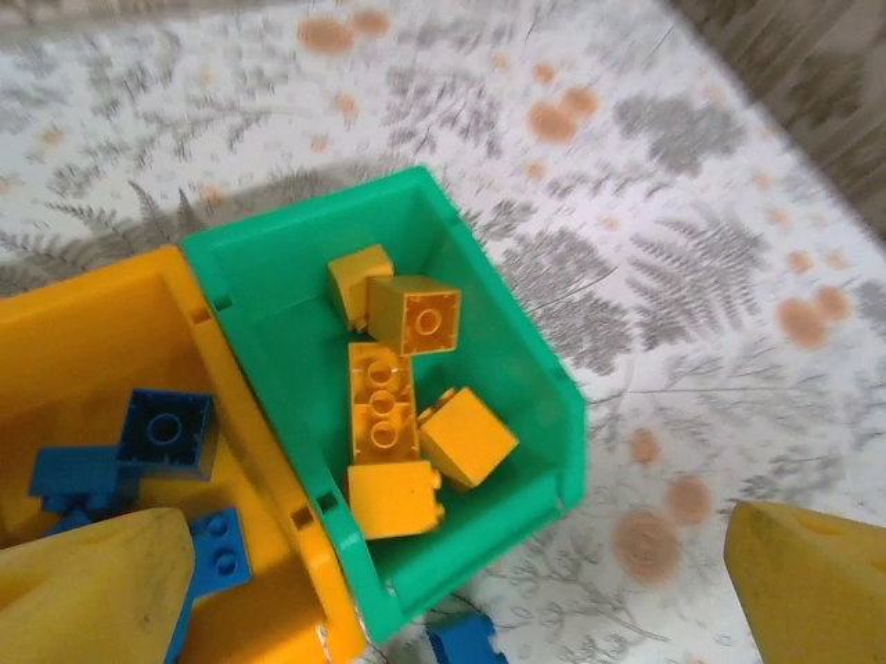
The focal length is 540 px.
Operator: which way do i move the gripper sideways to line up with the orange lego seen at (392, 497)?
Robot: left
Operator: Toward the blue brick seen at (460, 642), does the orange lego seen at (392, 497) need to move up or down in the image?
Robot: down
Operator: Answer up or down. In the frame, which way is the blue brick seen at (460, 642) from the yellow lego seen at (465, 441)?
Robot: down
Operator: Would going 50 mm forward take the gripper's fingertips beyond the blue brick seen at (460, 642)? Answer yes or no.
Robot: no
